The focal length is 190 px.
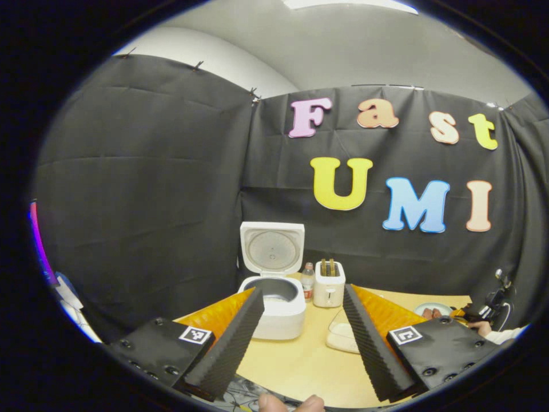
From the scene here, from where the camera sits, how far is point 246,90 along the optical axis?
1327 millimetres

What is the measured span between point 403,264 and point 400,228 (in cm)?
25.1

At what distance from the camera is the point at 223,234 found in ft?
4.077

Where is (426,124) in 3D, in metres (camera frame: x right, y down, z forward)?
(0.846, -0.557, 0.677)

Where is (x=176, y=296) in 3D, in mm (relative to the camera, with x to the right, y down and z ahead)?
(-641, 616, 894)

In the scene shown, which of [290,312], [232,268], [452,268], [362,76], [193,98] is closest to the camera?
[290,312]

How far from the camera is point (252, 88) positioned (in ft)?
4.635

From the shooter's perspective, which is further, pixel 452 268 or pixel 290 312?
pixel 452 268

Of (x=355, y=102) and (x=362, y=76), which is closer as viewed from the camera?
(x=355, y=102)

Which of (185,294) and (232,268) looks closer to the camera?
(185,294)

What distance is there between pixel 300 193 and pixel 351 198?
32.7cm

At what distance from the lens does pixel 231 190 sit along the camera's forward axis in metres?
1.298

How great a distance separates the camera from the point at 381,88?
0.822 metres

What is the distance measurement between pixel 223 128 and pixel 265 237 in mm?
970

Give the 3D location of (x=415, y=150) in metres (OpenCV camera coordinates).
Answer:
(0.761, -0.362, 0.747)

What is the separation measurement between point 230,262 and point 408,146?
1.454m

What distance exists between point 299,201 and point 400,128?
812 millimetres

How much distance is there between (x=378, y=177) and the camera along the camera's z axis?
2.897ft

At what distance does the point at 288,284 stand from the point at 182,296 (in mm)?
752

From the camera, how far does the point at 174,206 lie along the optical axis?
0.945m

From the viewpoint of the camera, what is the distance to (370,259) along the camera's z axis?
0.918m

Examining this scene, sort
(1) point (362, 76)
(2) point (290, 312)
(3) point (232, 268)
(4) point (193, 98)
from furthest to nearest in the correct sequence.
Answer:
(1) point (362, 76) > (3) point (232, 268) > (4) point (193, 98) > (2) point (290, 312)

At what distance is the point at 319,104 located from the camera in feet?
3.562
